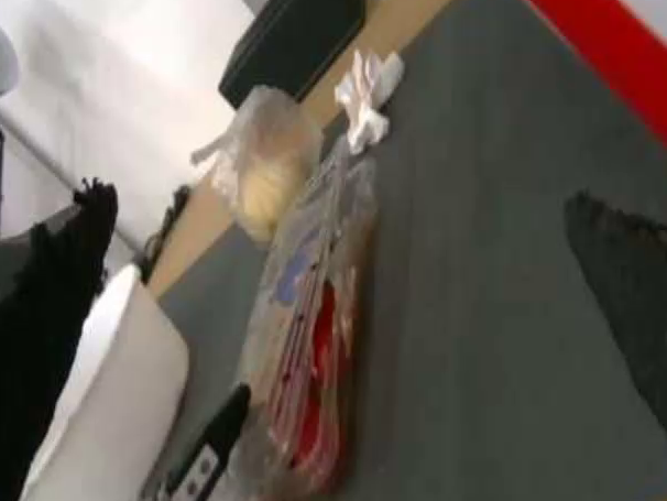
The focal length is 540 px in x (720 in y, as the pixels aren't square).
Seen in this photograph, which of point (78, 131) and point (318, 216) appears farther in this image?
point (78, 131)

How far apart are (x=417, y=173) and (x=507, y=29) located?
0.351 ft

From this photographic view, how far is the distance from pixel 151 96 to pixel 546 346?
848 mm

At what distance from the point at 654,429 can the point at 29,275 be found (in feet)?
0.663

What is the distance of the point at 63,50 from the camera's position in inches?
36.18

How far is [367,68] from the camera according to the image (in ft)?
1.642

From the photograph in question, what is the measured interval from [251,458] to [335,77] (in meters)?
0.437

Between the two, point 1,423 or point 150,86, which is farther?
point 150,86

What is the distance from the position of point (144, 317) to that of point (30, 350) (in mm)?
460

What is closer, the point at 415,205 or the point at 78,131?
the point at 415,205

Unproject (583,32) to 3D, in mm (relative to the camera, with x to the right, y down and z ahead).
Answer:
(73, -48, 160)

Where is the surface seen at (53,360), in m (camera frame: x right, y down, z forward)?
(-0.047, 0.014, 0.088)

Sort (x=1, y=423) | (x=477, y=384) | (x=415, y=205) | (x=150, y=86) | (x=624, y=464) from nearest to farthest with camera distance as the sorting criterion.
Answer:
1. (x=1, y=423)
2. (x=624, y=464)
3. (x=477, y=384)
4. (x=415, y=205)
5. (x=150, y=86)

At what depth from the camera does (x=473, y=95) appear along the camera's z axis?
0.393 m

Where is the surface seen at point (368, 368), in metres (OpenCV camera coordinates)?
(0.020, 0.053, 0.331)

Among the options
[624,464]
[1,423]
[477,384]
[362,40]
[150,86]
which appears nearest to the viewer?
[1,423]

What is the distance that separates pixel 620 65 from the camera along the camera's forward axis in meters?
0.159

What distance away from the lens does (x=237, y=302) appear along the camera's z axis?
1.773 feet

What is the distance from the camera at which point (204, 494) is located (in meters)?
0.259

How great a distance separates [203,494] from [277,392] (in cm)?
6.5

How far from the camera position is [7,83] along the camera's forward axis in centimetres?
83.5

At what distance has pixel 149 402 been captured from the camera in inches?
19.15

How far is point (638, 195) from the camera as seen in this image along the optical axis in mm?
249
